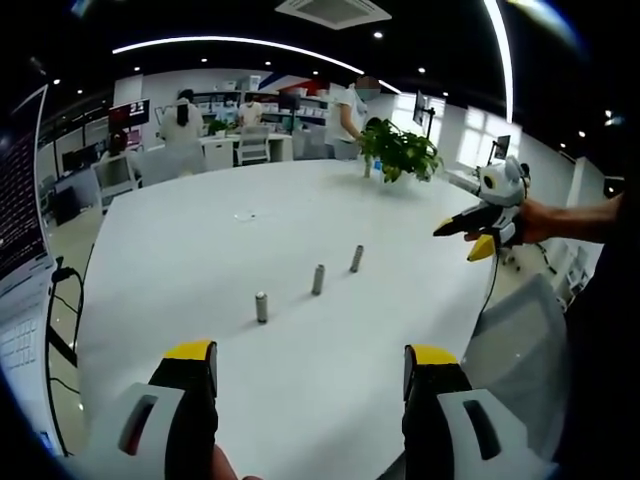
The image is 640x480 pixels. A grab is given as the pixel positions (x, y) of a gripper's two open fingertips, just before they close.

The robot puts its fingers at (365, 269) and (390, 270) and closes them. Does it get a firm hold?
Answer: No

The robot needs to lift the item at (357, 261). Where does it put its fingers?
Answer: [[342, 257], [370, 263]]

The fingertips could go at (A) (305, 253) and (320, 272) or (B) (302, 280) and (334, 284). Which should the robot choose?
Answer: B

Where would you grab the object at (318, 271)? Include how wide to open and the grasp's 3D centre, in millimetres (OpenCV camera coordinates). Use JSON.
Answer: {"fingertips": [[302, 281], [333, 282]], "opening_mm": 52, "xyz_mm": [5, 52, 338]}

